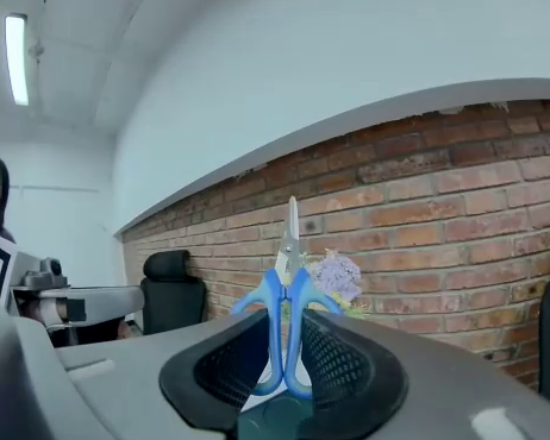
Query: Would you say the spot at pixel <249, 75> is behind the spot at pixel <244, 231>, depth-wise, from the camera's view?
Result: No.
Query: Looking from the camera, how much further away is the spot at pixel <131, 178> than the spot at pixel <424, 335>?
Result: 101.4 cm.
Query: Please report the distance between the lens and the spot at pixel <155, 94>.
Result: 111.3 cm.
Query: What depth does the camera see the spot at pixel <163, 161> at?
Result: 85.8 cm.
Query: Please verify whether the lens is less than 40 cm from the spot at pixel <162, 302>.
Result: No.
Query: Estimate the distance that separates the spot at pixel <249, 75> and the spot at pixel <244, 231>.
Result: 55.0 cm.
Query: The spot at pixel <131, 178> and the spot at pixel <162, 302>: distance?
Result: 113.8 cm.
